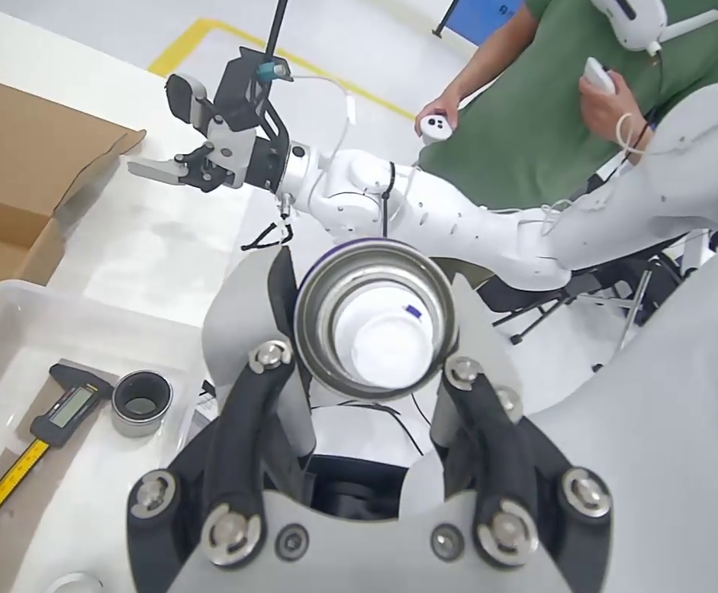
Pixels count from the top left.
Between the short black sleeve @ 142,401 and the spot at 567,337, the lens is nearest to the short black sleeve @ 142,401.
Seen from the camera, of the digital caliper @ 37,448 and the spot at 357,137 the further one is the spot at 357,137.
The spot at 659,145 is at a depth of 12.5 in.
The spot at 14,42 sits 23.1 in from the camera.
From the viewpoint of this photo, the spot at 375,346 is 3.9 in away.
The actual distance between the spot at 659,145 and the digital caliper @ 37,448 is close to 26.1 in.
